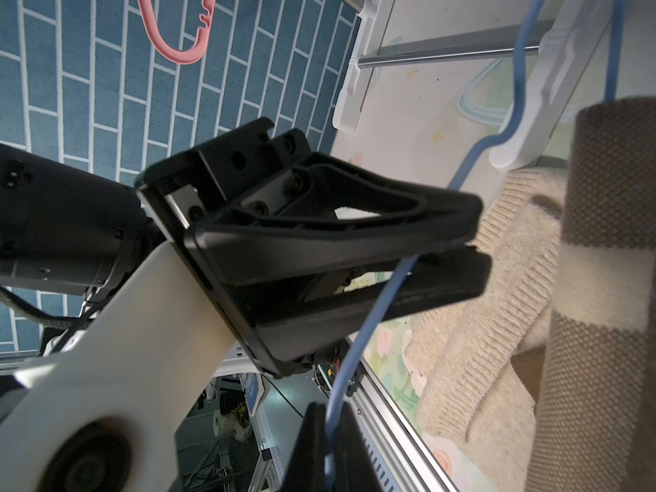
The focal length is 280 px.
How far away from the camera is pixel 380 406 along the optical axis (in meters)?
0.468

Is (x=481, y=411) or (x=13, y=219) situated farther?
(x=481, y=411)

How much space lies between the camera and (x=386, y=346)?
468 millimetres

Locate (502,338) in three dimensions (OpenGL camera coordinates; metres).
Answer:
(0.187, -0.092, -0.298)

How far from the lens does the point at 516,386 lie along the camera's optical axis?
11.68 inches

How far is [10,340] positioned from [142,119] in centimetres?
50.9

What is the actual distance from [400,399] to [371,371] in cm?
6.9

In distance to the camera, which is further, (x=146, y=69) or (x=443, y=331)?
(x=146, y=69)

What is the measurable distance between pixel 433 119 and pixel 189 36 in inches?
17.64

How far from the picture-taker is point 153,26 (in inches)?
15.11

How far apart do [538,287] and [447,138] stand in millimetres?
230

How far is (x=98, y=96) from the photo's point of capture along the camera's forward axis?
0.473 m

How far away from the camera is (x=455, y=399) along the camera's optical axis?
33.3 centimetres

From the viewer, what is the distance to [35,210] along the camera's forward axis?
0.376 ft

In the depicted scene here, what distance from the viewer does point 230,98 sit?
1.880ft

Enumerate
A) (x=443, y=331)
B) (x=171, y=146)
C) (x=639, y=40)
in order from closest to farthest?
(x=639, y=40), (x=443, y=331), (x=171, y=146)

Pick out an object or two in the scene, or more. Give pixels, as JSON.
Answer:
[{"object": "thin blue hanger", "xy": [376, 315]}]

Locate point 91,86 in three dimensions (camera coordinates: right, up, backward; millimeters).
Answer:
(-399, 251, -464)
